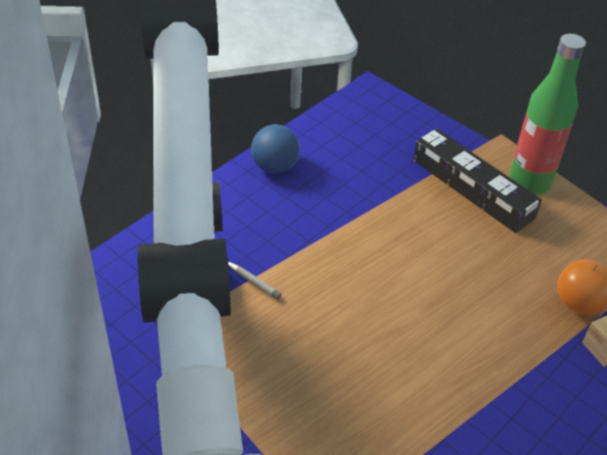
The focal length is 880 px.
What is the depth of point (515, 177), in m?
1.215
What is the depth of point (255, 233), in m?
1.145
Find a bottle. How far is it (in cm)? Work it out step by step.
Location: (548, 120)
Opposite edges: (528, 106), (573, 120)
Size in the image = sqrt((573 - 528)^2 + (120 - 106)^2) = 47 px
Real size: about 5.9 cm
Distance from the camera = focal length * real size / size in the image = 880 * 5.9 / 47 = 110.5 cm
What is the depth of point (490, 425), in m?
0.962
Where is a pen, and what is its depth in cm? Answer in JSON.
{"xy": [256, 282], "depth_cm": 107.8}
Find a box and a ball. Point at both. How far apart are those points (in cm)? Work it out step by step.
Box: pixel (477, 180), depth: about 117.5 cm
Ball: pixel (275, 149), depth: about 117.7 cm
Gap across the image: about 27.2 cm
Depth gap = 117.7 - 117.5 = 0.2 cm
Total distance = sqrt(gap across the image^2 + depth gap^2) = sqrt(27.2^2 + 0.2^2) = 27.2 cm
